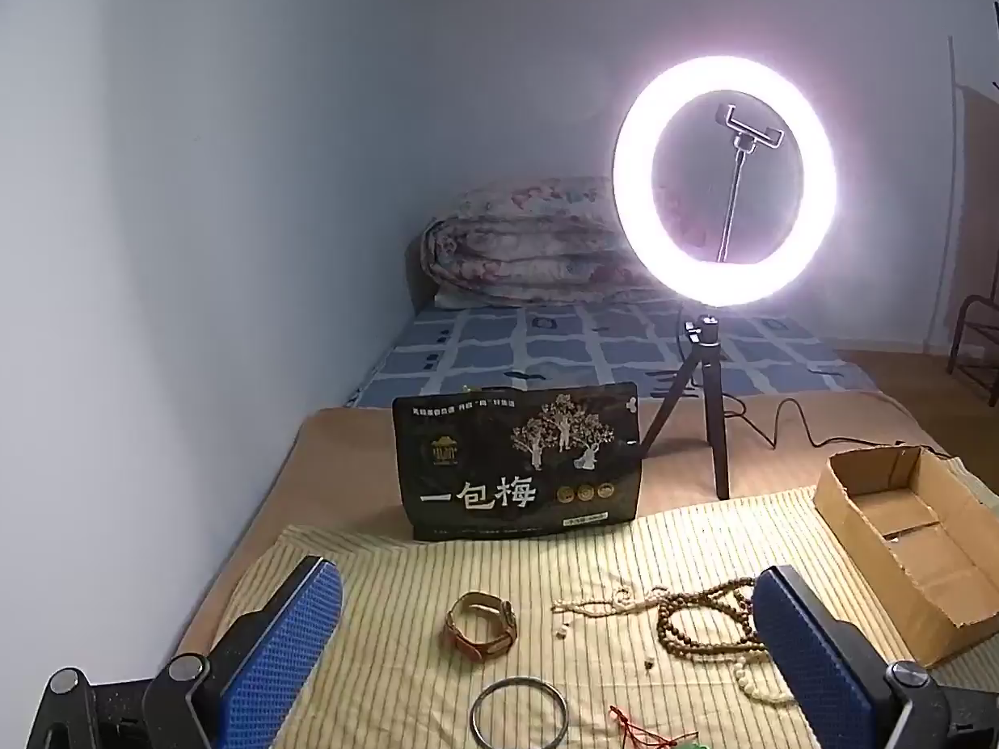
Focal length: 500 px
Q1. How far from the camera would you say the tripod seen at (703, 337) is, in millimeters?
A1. Looks like 516 millimeters.

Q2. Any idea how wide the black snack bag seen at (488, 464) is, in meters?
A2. Looks like 0.146 meters.

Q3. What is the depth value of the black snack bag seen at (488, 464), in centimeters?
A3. The camera is 47.7 centimeters from the black snack bag seen at (488, 464).

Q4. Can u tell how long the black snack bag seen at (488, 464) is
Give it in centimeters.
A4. 23.2 centimeters.

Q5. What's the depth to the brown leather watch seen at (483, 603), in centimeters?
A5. It's about 41.0 centimeters away.

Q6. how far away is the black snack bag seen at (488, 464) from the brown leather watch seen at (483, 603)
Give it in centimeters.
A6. Straight line: 13.4 centimeters.

